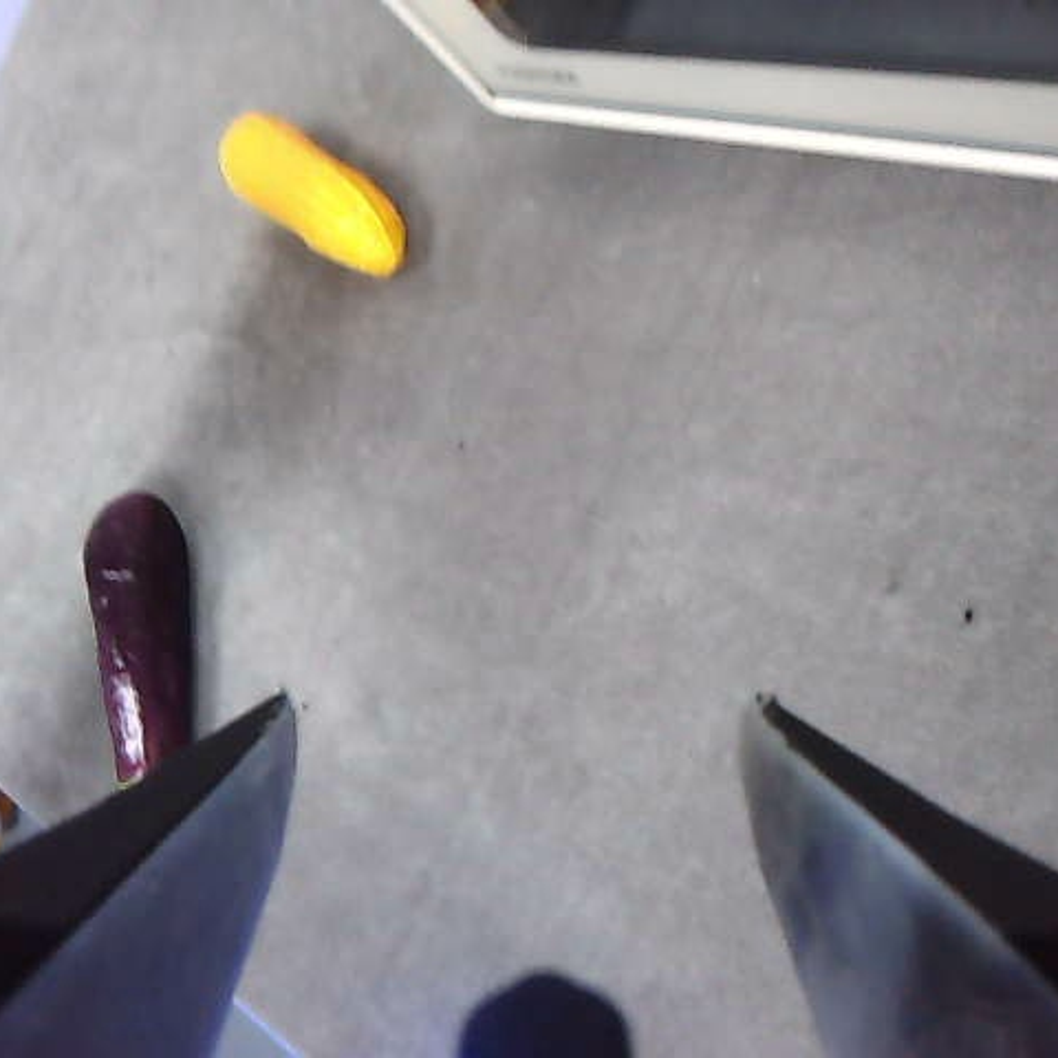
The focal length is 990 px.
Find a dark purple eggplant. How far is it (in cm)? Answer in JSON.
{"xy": [137, 629], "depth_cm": 45.7}
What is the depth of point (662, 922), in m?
0.34
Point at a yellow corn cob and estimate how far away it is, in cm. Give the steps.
Position in the image: (314, 197)
Edge pixels: (291, 230), (340, 160)
Size in the image = √((340 - 291)² + (230 - 160)²) = 85 px
Physical size ≈ 4.0 cm
Distance from the camera = focal length · physical size / size in the image = 990 · 4.0 / 85 = 46.6 cm
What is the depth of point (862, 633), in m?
0.33
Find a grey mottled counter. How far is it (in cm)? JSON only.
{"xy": [695, 486], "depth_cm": 36.7}
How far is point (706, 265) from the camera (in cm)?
38.7
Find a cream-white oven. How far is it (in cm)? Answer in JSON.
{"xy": [801, 100], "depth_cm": 32.8}
